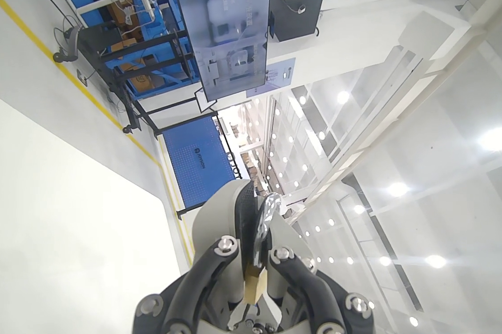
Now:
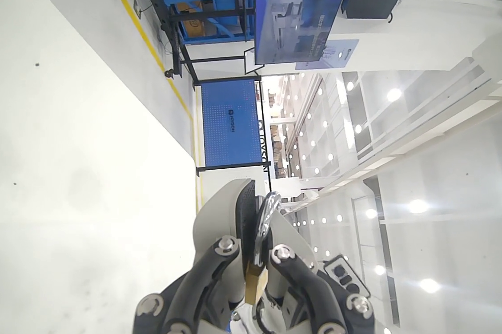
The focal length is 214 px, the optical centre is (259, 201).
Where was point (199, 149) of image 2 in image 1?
[175, 192]
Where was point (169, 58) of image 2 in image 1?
[124, 115]
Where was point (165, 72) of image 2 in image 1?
[123, 129]
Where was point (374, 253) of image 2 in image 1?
[374, 246]
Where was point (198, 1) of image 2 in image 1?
[139, 59]
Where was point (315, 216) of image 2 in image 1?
[307, 227]
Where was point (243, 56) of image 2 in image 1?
[195, 97]
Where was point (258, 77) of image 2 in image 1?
[214, 113]
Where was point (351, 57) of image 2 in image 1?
[294, 74]
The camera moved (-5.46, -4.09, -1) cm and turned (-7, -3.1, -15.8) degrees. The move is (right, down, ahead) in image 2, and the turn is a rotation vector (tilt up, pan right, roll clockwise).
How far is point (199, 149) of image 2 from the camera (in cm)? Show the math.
In image 1: (175, 192)
Lens distortion: small
Without the rotation = (175, 192) rotated by (7, 3.1, 15.8) degrees = (196, 145)
Parallax in y = 145 - 149 = -4 px, too small to triangulate
Depth: about 363.9 cm
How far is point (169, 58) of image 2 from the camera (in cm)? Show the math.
In image 1: (124, 115)
Lens distortion: too large to triangulate
Depth: about 249.2 cm
